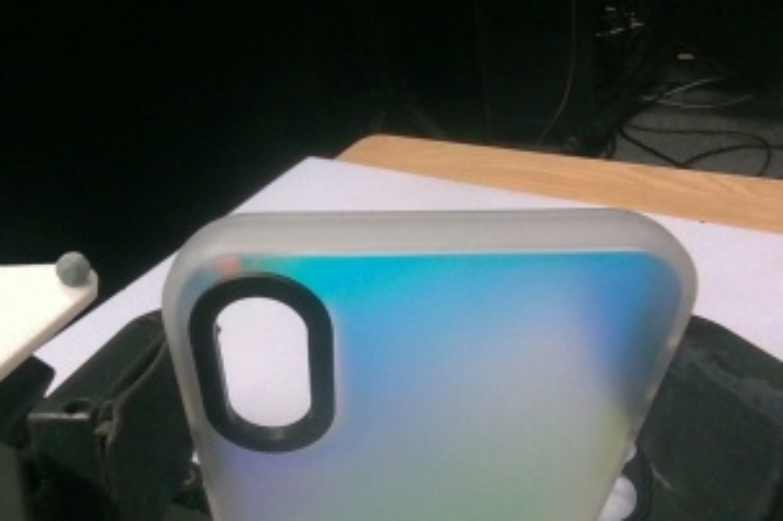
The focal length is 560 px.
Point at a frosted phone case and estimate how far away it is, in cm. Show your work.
Location: (406, 506)
Edges: (189, 416), (646, 411)
Size in pixels = √((646 − 189)² + (416 − 411)²) = 457 px
Actual size ≈ 6.3 cm
Depth = focal length × actual size / size in pixels = 560 × 6.3 / 457 = 7.7 cm
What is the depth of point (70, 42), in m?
0.919
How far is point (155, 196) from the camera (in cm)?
111.2
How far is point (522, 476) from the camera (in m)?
0.083
